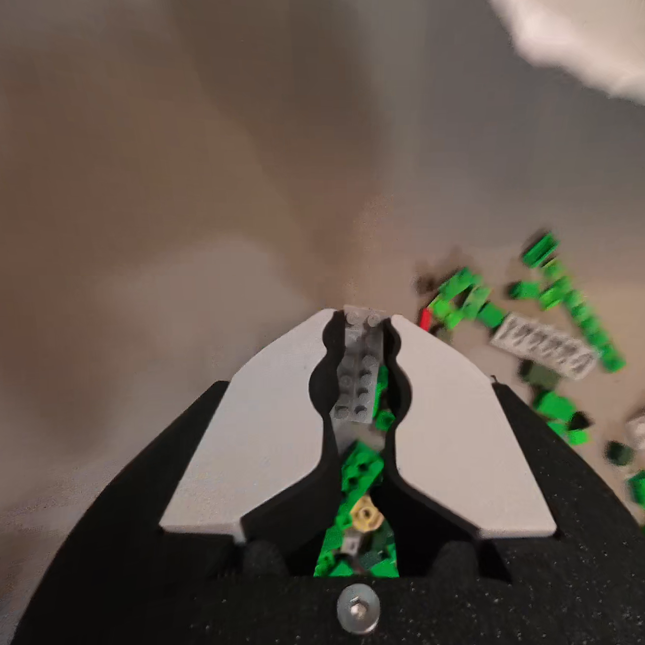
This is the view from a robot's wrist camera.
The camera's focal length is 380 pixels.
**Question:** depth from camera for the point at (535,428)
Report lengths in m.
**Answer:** approx. 0.076 metres

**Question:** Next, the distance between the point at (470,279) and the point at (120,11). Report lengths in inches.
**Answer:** approx. 7.4 inches

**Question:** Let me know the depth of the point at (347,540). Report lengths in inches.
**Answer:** approx. 7.0 inches

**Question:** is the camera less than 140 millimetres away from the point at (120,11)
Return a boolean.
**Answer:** false

